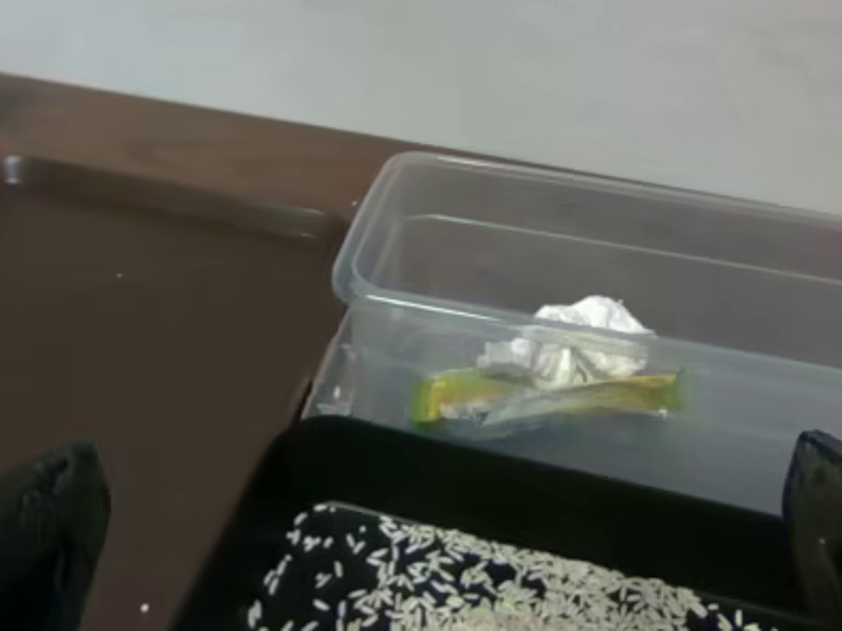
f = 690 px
Operator: distance gripper fingertips→the brown tray located at [24, 304]? Round it. Answer in a sentence.
Robot: I estimate 0.35 metres.
